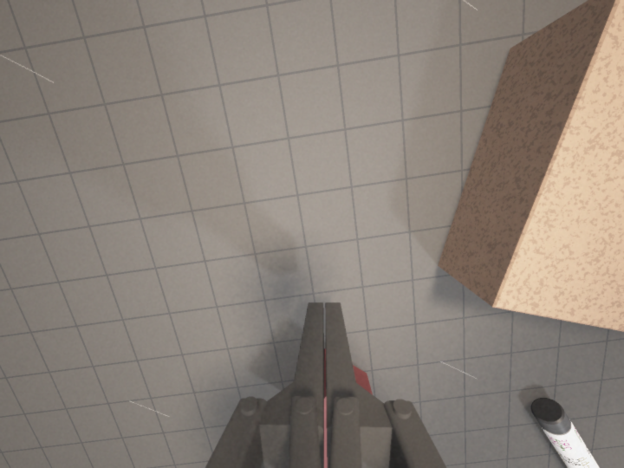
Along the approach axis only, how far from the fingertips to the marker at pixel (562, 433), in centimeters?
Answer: 1.6 cm.
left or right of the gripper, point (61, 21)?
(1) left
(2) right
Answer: 1
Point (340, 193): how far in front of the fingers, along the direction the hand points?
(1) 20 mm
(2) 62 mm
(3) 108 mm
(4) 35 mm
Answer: 4
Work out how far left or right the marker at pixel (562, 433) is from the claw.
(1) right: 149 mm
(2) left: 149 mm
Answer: 1
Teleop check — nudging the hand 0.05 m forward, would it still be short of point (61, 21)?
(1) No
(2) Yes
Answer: 1
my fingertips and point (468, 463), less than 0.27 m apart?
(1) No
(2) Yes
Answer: 2
